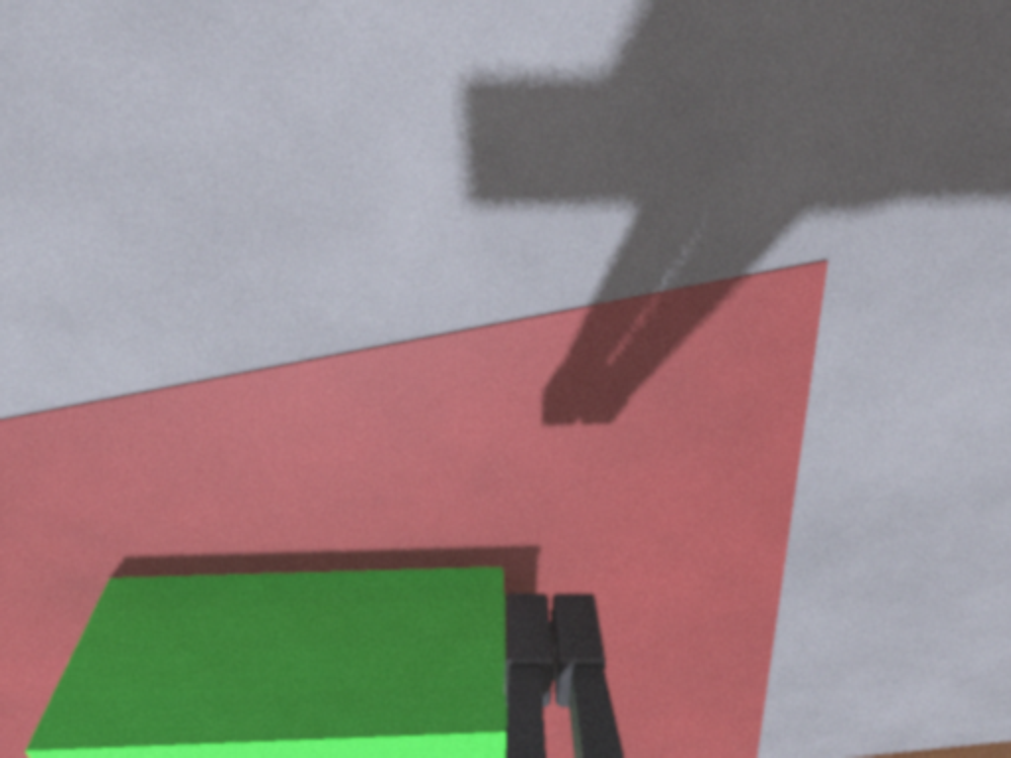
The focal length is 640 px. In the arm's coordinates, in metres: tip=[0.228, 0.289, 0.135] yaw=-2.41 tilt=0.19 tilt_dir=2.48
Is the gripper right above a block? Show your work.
Block: at (287, 668)
Where the gripper would land: (531, 441)
Offset right in the picture ≈ -0.061 m
Offset up in the picture ≈ -0.050 m
Picture right, in the arm's axes = (cos(yaw), sin(yaw)) = (cos(-2.41), sin(-2.41)) = (-0.744, -0.668)
Picture up, in the arm's axes = (-sin(yaw), cos(yaw)) = (0.668, -0.744)
Move = offset right × picture right + offset up × picture up = -0.061 × (-0.744, -0.668) + (-0.050) × (0.668, -0.744) = (0.012, 0.078) m
New position = tip + move = (0.228, 0.289) + (0.012, 0.078) = (0.240, 0.367) m
Distance to move = √(0.012² + 0.078²) = 0.079 m
Lined up (within 0.02 m)? 0.079 ≥ 0.02, so no
